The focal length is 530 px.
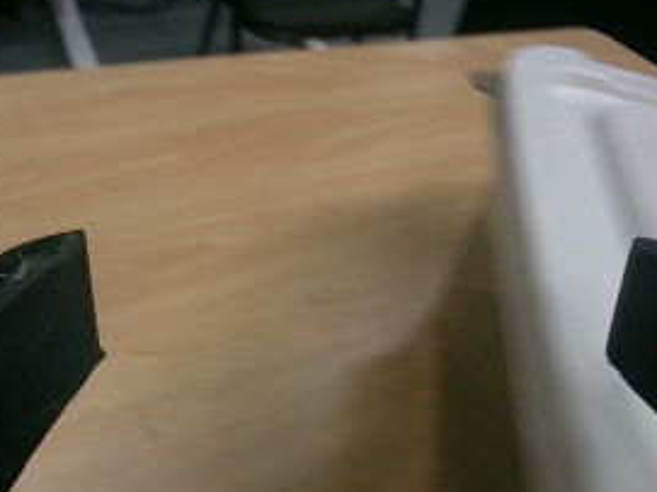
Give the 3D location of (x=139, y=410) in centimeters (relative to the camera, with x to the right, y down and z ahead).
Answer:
(-7.8, 6.8, 21.5)

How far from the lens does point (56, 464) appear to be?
0.195 m

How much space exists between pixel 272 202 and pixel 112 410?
15.2 cm

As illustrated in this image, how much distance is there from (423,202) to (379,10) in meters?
0.828

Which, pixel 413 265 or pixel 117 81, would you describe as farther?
pixel 117 81

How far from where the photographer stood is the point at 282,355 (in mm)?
247

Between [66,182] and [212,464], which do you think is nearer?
[212,464]

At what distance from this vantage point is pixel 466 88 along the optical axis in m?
0.468

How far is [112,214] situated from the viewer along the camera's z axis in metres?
0.286

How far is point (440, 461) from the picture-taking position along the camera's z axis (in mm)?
227

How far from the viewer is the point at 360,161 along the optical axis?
1.196 feet

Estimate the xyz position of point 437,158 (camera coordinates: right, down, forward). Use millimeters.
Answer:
(78, -63, 384)

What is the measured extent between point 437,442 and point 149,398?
0.126 m

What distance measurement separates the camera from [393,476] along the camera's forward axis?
0.219 meters

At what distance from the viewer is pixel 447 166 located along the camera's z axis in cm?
38.0

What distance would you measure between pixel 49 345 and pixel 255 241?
0.220 meters

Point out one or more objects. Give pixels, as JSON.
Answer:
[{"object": "white lid", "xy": [575, 246]}]

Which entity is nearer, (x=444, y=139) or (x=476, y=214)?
(x=476, y=214)
